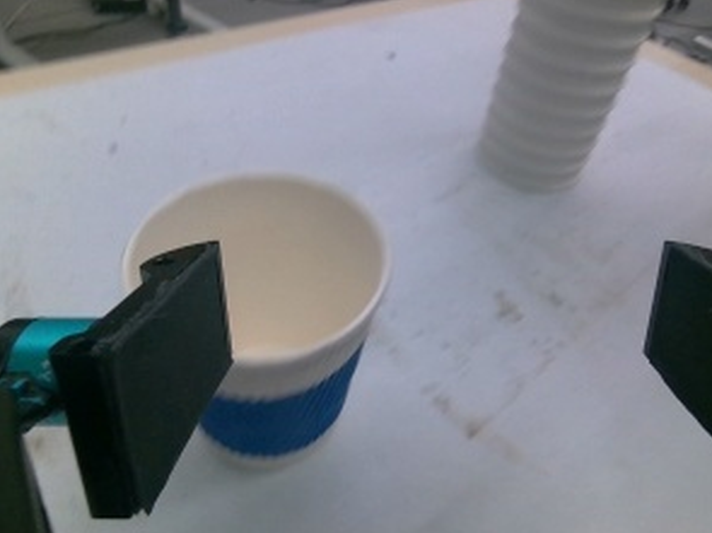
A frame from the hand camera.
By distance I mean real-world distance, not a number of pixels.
The vector from pixel (201, 59) to pixel (394, 375) has a length of 12.9 inches.
Pixel (216, 399) and pixel (590, 461) are 6.3 inches apart.
Seen from the camera, of pixel (684, 338) and pixel (201, 59) the further one is pixel (201, 59).
Depth-wise, of pixel (216, 399) and pixel (590, 461), the nearer is pixel (216, 399).
The straight-line distance between pixel (493, 324) and pixel (684, 338) is 7.1 inches.
Seen from the camera, pixel (664, 232) lies at a depth of 13.1 inches.
Pixel (394, 375) lies at roughly 9.5 inches from the camera.
In camera coordinates, pixel (493, 324) has a depth of 10.5 inches.
